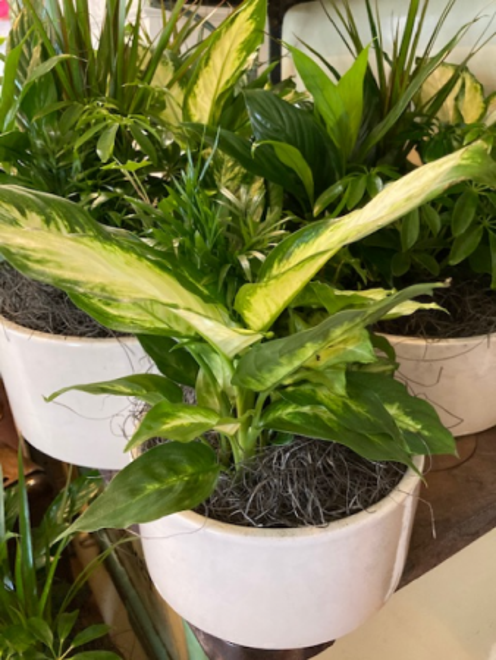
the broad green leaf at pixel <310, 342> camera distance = 21 in
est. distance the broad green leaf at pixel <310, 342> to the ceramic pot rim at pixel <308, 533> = 7 in
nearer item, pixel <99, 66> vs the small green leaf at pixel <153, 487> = the small green leaf at pixel <153, 487>
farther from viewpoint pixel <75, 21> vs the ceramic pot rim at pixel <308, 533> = pixel <75, 21>
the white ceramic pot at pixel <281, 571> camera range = 26 in
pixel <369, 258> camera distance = 33 in
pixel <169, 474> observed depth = 25 in
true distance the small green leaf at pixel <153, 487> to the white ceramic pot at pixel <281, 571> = 4 in
